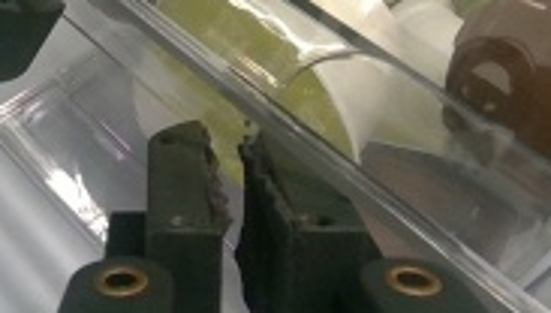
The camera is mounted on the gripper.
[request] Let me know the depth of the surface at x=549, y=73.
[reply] 112 mm from the camera.
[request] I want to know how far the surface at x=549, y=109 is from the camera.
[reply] It's about 113 mm away.
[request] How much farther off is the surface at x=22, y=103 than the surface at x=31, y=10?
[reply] Looks like 102 mm.
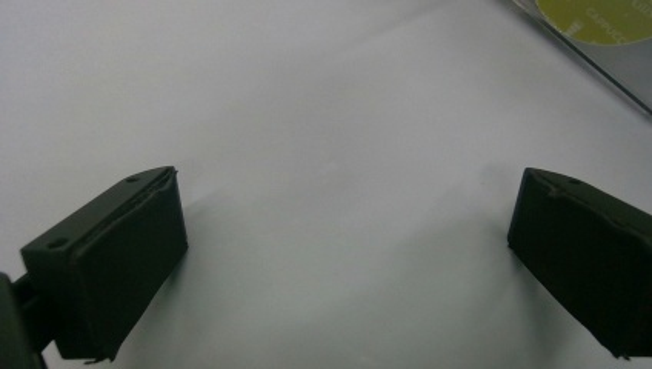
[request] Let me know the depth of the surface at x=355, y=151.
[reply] 109 mm from the camera.
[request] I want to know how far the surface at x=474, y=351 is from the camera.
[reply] It's about 86 mm away.
